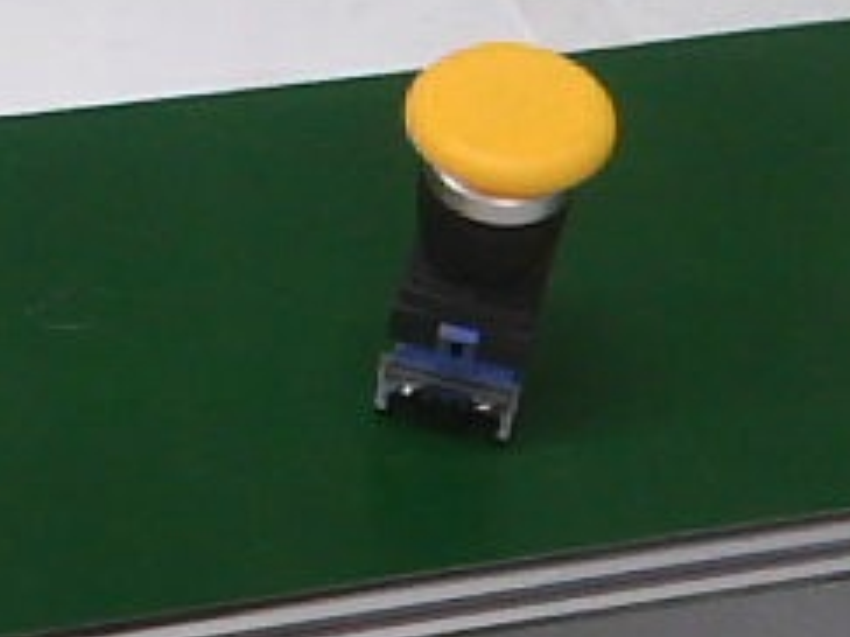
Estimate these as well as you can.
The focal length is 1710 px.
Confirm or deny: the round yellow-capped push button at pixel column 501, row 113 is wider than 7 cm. No
